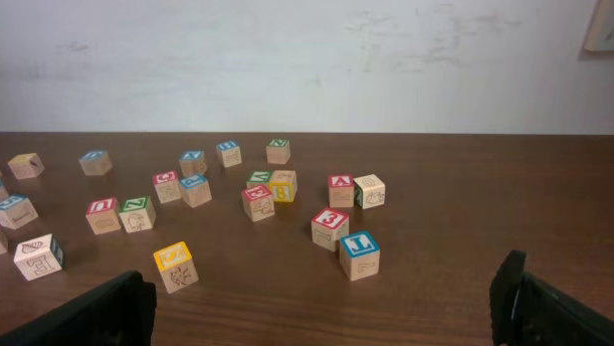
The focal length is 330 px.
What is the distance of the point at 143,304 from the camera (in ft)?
0.284

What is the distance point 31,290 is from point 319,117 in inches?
18.60

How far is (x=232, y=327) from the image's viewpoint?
276mm

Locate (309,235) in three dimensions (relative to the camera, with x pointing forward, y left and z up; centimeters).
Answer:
(37.3, -0.2, -7.2)

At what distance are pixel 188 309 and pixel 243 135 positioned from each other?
0.396 meters

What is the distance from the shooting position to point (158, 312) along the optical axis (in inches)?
11.56

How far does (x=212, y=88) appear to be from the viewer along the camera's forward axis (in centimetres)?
61.3

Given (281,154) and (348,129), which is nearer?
(281,154)

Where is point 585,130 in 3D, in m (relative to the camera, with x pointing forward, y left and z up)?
(0.560, -0.484, 0.074)

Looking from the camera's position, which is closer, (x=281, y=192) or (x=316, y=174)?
(x=281, y=192)

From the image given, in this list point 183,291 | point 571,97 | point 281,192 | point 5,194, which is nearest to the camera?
point 183,291

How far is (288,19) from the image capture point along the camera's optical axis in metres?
0.536

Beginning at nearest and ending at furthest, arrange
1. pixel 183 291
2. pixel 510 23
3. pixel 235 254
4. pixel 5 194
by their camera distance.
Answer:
pixel 183 291 → pixel 235 254 → pixel 5 194 → pixel 510 23

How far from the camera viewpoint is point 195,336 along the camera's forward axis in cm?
27.1

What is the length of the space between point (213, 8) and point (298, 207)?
0.373 m

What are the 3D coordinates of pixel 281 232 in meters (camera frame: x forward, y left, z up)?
(0.381, 0.029, -0.070)

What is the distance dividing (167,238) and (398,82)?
438 mm

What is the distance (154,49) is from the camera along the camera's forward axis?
0.592m

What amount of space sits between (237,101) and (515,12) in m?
0.478

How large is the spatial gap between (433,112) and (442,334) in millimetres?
417

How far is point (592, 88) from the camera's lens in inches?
20.69

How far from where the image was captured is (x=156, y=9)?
55.6 centimetres
